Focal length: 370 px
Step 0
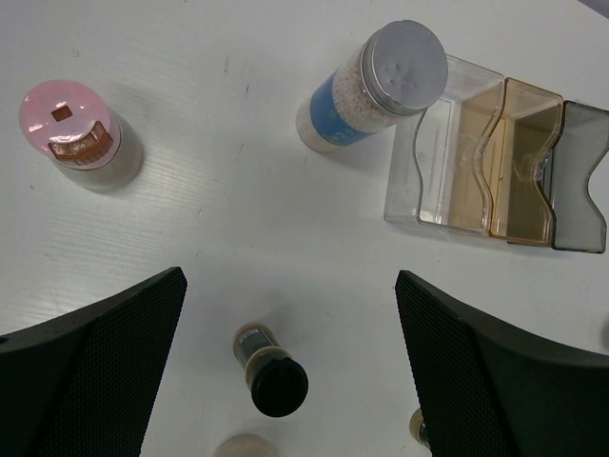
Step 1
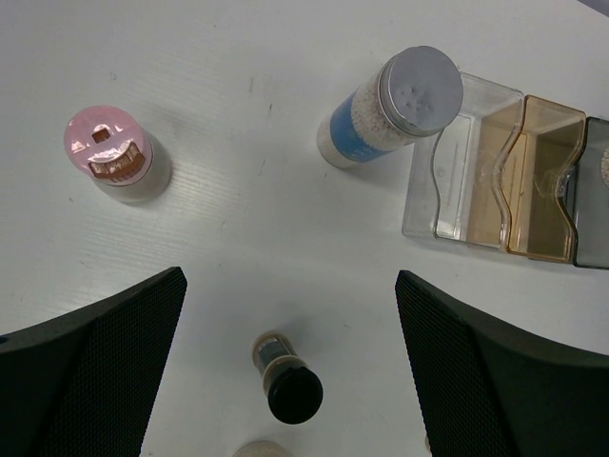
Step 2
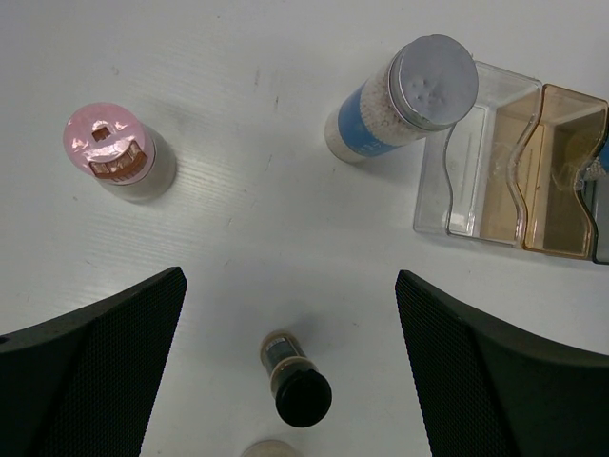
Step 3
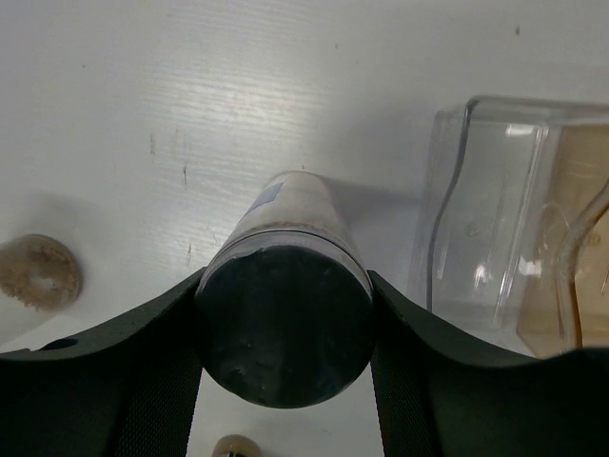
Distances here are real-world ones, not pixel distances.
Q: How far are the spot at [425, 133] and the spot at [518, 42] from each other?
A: 7.2 centimetres.
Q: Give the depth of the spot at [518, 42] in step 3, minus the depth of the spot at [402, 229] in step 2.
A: -16.7 centimetres.
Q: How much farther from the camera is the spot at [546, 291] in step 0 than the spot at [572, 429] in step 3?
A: 43.1 centimetres.
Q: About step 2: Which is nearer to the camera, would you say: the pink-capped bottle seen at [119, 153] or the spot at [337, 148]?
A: The pink-capped bottle seen at [119, 153].
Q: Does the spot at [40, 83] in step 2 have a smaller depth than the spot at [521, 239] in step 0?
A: Yes.
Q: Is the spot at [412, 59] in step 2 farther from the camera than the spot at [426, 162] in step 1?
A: No.
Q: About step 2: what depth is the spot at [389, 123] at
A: 24.9 centimetres.
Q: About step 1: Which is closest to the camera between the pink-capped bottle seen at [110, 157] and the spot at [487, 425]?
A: The spot at [487, 425].
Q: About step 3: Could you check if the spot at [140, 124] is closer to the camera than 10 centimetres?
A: No.
